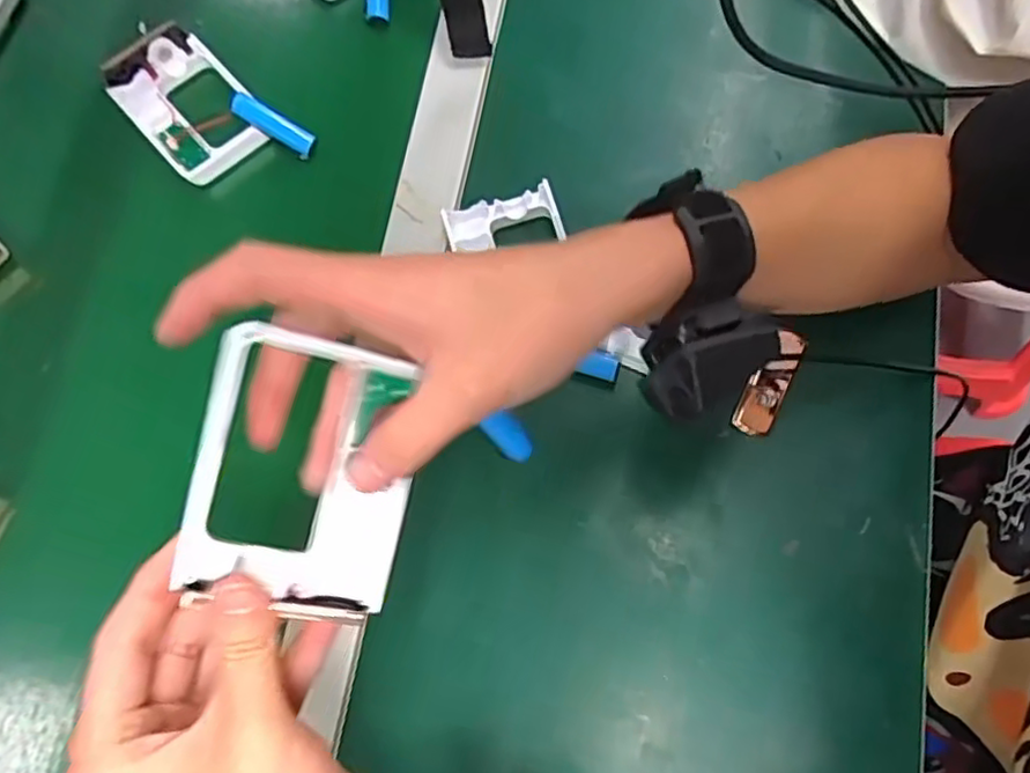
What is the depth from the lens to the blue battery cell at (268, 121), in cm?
45.6
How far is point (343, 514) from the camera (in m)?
0.246
